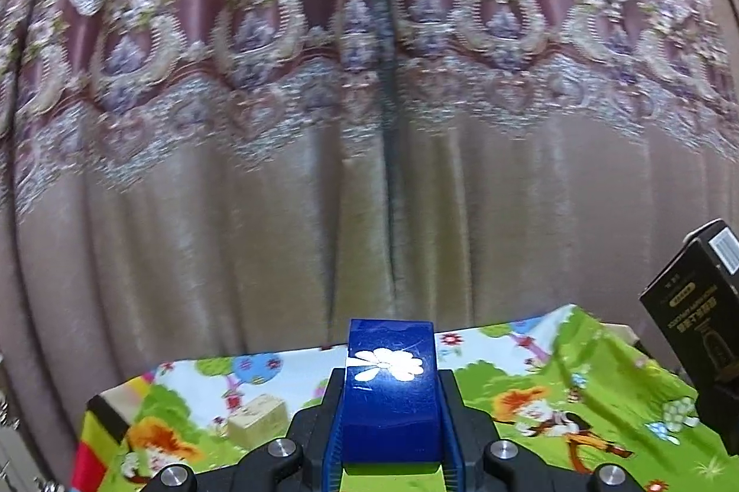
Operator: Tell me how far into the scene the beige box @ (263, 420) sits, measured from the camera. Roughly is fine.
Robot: 20 inches
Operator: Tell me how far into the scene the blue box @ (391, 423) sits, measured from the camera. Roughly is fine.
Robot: 4 inches
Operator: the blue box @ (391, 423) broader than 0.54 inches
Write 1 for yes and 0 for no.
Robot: 1
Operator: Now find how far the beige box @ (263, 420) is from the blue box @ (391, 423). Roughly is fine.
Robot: 19 inches
